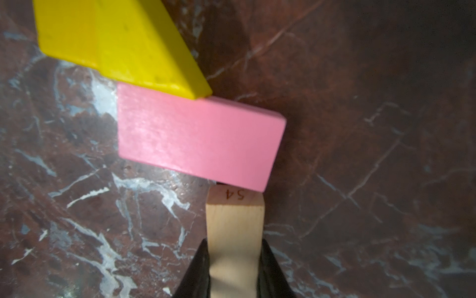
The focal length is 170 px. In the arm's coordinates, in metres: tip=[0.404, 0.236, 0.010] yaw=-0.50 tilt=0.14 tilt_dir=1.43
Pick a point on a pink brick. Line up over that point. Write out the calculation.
Pink brick: pixel (198, 141)
Spot straight below the gripper: (235, 244)
Error right in the picture ≈ -0.013 m
Error up in the picture ≈ 0.060 m
Picture right, in the arm's axes = (cos(yaw), sin(yaw)) = (cos(-0.50), sin(-0.50)) = (0.878, -0.479)
Picture up, in the arm's axes = (-sin(yaw), cos(yaw)) = (0.479, 0.878)
Move = error right × picture right + error up × picture up = -0.013 × (0.878, -0.479) + 0.060 × (0.479, 0.878) = (0.017, 0.059) m
Goal = tip + move = (0.404, 0.236) + (0.017, 0.059) = (0.421, 0.295) m
Distance to move = √(0.017² + 0.059²) = 0.061 m
Lined up before the move (within 0.02 m)? 0.061 ≥ 0.02, so no
